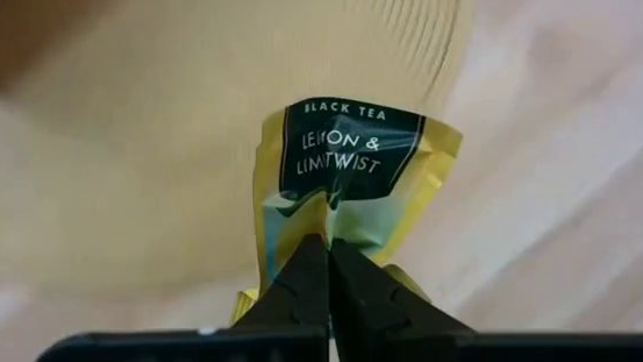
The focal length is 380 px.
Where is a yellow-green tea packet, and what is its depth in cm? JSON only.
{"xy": [356, 156], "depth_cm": 9.8}
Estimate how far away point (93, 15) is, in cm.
18.5
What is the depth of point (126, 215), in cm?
18.0
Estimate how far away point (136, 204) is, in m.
0.181
